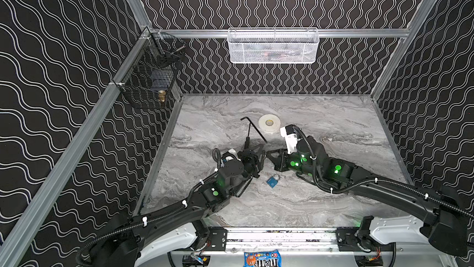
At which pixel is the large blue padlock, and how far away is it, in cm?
(272, 182), 89.0 cm
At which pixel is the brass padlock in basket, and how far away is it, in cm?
(161, 93), 82.5 cm
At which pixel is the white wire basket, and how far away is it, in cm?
(276, 42), 60.4 cm
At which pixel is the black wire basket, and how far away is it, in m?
(148, 77), 0.947 m
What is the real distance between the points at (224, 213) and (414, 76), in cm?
101.6
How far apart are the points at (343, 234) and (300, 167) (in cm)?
37.4
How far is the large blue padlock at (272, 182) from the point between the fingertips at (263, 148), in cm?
20.6
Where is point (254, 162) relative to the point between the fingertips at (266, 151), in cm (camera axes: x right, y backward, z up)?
-3.9, 4.1, -2.8
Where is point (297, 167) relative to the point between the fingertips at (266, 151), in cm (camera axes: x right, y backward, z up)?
9.2, 10.8, -2.8
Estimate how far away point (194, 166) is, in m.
0.94
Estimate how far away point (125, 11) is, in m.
0.81
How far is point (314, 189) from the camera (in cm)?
87.8
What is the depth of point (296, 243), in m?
0.76
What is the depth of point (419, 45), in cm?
90.3
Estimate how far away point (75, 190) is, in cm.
58.6
